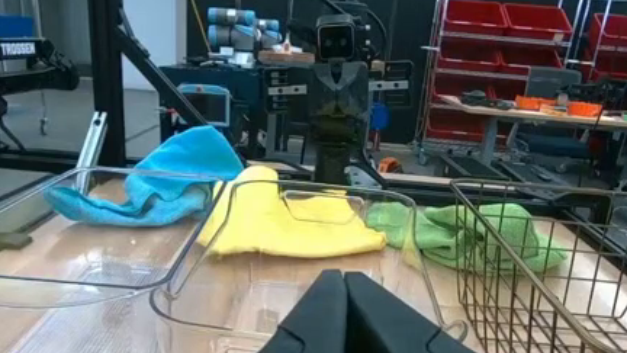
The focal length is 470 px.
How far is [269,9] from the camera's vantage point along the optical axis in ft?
13.639

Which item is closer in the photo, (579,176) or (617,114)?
(617,114)

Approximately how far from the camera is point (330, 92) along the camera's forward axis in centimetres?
54.2

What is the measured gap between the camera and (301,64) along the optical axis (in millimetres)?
607

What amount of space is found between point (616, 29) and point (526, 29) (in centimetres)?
76.4

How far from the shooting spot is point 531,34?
389.0 cm

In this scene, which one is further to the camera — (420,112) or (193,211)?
(420,112)

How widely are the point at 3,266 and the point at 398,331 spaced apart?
0.508 meters

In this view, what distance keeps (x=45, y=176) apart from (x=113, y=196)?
21.4 cm

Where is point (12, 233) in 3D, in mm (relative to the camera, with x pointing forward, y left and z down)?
(525, 347, 65)

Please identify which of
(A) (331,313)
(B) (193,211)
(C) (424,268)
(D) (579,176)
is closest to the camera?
(A) (331,313)

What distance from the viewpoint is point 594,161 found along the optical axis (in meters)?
3.593

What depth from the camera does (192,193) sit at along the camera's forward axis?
2.025 feet

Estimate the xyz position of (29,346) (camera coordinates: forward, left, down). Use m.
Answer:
(0.344, 0.217, 0.130)

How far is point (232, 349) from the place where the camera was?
0.365m

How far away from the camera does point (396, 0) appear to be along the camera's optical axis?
13.423ft

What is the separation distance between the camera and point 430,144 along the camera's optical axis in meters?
3.775

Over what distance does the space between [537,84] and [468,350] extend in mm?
3878

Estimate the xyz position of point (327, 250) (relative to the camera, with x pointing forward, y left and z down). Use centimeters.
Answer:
(51.8, -1.5, 8.2)

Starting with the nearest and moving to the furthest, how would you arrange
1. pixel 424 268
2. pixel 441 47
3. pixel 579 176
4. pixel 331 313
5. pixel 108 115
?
pixel 331 313 → pixel 424 268 → pixel 108 115 → pixel 579 176 → pixel 441 47

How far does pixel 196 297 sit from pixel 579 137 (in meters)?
3.817

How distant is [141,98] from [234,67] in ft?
9.892

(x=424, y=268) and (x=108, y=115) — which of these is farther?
(x=108, y=115)
